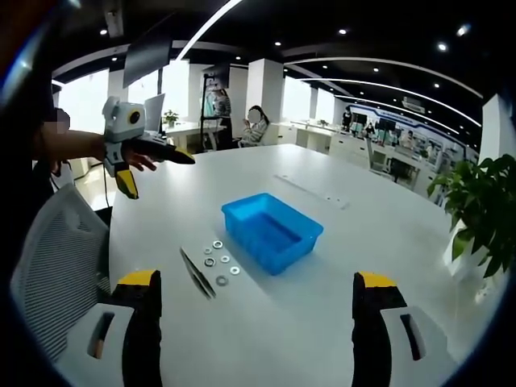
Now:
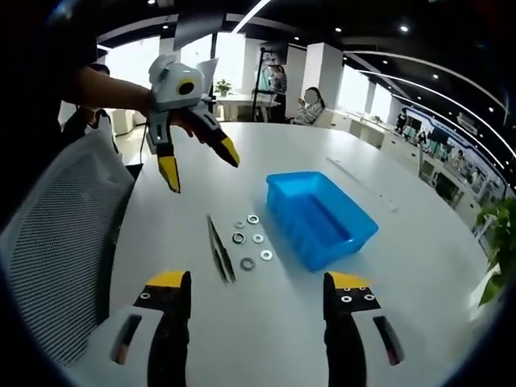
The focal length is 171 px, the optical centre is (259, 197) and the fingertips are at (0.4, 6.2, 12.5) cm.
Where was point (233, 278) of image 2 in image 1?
[214, 294]
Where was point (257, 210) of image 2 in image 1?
[220, 236]
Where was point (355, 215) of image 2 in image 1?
[302, 223]
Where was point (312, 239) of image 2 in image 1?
[268, 250]
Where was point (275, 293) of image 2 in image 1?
[249, 298]
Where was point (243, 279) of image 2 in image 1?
[220, 293]
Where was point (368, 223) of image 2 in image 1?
[314, 227]
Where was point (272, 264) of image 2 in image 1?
[241, 276]
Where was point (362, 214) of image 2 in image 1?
[308, 220]
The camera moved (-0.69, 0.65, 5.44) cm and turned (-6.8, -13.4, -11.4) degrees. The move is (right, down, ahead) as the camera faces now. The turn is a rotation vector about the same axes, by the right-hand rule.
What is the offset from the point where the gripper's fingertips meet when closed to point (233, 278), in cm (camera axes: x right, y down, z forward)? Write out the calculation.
Match in image 1: (214, 294)
Lens distortion: too large to triangulate
Depth by eye ≈ 18.5 cm
Right of the camera ≈ -3.0 cm
Down from the camera ≈ 9.7 cm
Offset = (right, down, depth) − fingertips = (-3.0, 9.7, 18.5) − (0.4, 6.2, 12.5) = (-3.4, 3.5, 6.0) cm
Between the fingers? no
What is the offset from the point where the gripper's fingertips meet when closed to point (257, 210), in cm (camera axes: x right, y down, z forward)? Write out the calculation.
Match in image 1: (220, 236)
Lens distortion: small
With the camera's turn undone = (220, 236) rotated by (6.8, 13.4, 11.4) degrees = (256, 210)
Disparity in x = 256 − 257 = -1 px, too small to triangulate
Depth by eye ≈ 29.0 cm
Right of the camera ≈ -0.2 cm
Down from the camera ≈ 2.3 cm
Offset = (right, down, depth) − fingertips = (-0.2, 2.3, 29.0) − (0.4, 6.2, 12.5) = (-0.6, -3.9, 16.5) cm
Between the fingers? no
